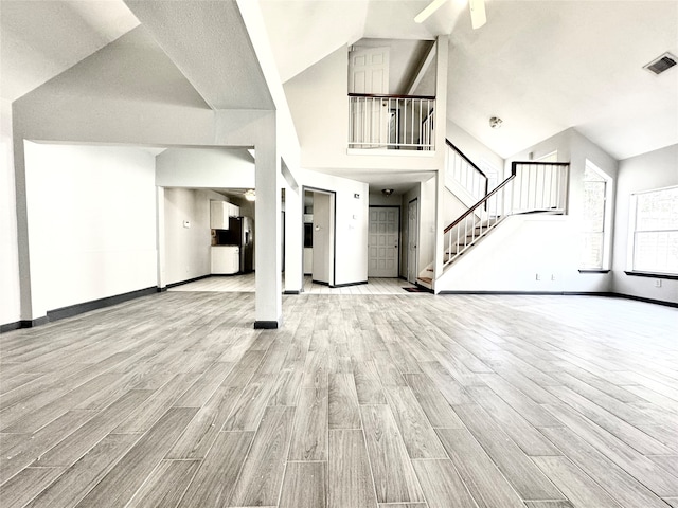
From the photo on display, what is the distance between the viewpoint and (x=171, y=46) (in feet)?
7.16

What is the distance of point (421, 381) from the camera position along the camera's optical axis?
2.16m

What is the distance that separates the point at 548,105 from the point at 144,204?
313 inches

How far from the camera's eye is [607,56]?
14.1 feet

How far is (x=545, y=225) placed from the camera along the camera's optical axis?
19.3 feet

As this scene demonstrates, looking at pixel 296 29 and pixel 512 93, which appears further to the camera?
pixel 512 93

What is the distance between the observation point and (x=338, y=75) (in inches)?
218

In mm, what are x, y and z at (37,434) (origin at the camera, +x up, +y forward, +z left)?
(-942, 1517, 1572)

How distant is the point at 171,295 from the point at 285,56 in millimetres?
4656

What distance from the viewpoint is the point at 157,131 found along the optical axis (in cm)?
331

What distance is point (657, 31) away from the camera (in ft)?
12.1

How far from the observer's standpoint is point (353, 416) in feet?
5.59

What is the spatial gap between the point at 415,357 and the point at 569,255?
5.30 meters

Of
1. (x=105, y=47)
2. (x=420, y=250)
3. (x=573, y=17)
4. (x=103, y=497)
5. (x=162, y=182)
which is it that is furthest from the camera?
(x=420, y=250)

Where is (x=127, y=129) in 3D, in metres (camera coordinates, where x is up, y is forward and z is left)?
(1.41, 3.28, 2.39)

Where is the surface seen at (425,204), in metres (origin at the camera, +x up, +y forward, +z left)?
(1.21, 7.14, -2.12)

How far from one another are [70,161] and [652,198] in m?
9.62

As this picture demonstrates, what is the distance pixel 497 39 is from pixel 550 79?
1.18 metres

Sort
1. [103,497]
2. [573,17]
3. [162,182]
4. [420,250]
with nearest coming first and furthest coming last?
[103,497]
[573,17]
[162,182]
[420,250]

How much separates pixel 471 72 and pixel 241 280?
7310mm

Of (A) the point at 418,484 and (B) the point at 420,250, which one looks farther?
(B) the point at 420,250

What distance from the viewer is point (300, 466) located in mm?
1309

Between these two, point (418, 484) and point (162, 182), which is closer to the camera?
point (418, 484)
